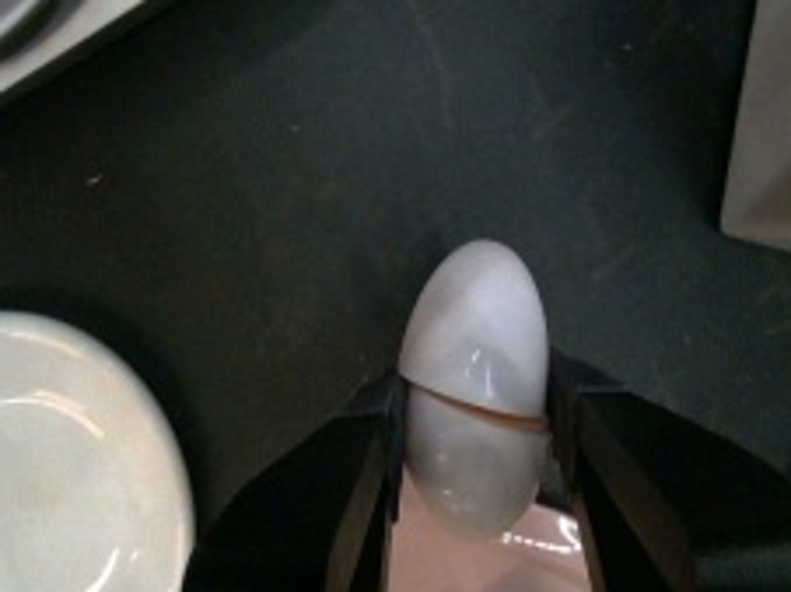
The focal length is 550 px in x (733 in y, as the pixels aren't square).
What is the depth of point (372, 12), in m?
0.180
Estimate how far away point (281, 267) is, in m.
0.184
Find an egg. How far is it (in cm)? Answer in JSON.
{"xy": [474, 352], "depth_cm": 12.8}
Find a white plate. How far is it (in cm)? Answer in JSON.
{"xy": [96, 495], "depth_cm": 17.7}
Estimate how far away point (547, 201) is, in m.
0.194
